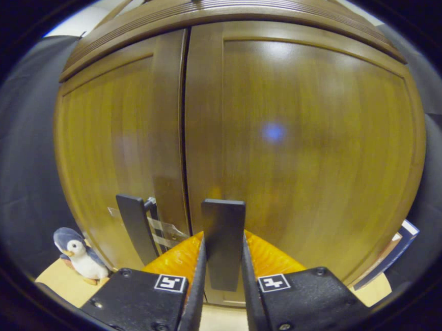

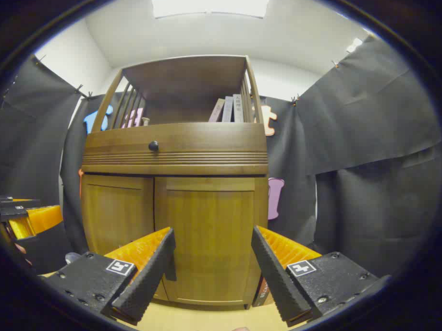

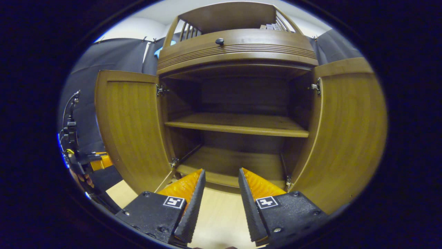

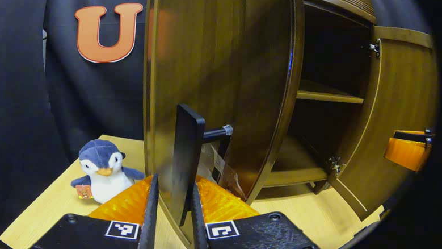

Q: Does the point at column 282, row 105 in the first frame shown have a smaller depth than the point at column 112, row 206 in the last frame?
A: No.
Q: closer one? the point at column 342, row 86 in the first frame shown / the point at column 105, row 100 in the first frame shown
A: The point at column 342, row 86 in the first frame shown.
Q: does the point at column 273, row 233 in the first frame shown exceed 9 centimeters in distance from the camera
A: Yes.
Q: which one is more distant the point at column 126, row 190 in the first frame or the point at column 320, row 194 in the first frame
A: The point at column 126, row 190 in the first frame.
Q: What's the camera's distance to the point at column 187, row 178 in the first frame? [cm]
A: 13.5 centimeters.
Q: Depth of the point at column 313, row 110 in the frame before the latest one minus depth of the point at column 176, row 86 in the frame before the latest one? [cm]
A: -20.4 centimeters.
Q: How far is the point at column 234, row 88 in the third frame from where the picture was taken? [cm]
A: 54.8 centimeters.
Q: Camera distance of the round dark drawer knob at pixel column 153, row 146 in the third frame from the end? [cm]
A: 33.0 centimeters.
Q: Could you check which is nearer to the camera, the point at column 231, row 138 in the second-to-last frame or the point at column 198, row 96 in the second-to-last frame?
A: The point at column 198, row 96 in the second-to-last frame.
